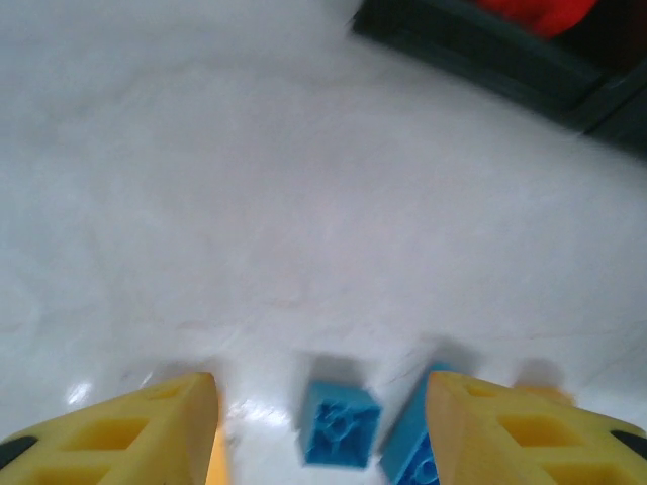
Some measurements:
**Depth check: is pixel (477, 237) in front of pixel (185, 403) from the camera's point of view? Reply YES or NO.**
NO

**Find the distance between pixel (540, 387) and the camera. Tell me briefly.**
Pixel (540, 387) has a depth from the camera of 22.9 cm.

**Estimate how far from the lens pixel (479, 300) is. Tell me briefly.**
The picture puts pixel (479, 300) at a depth of 21.5 cm.

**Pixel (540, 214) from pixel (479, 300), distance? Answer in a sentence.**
Taking depth into account, pixel (540, 214) and pixel (479, 300) are 5.9 cm apart.

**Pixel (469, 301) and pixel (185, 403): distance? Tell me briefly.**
The Euclidean distance from pixel (469, 301) to pixel (185, 403) measures 17.6 cm.

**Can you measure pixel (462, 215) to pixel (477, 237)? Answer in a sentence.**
The actual distance between pixel (462, 215) and pixel (477, 237) is close to 1.5 cm.

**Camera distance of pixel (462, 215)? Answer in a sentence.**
Relative to the camera, pixel (462, 215) sits at a depth of 20.8 cm.

